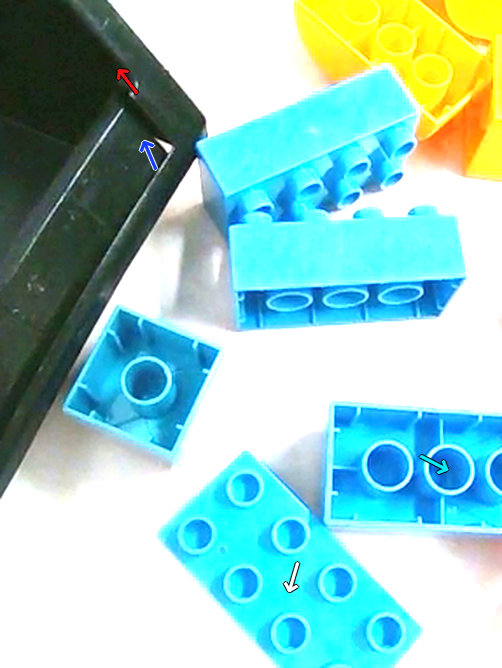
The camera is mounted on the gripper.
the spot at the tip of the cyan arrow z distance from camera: 17.7 cm
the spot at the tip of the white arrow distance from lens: 16.6 cm
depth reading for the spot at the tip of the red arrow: 18.3 cm
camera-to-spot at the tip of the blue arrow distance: 18.7 cm
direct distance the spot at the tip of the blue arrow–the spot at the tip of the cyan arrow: 11.8 cm
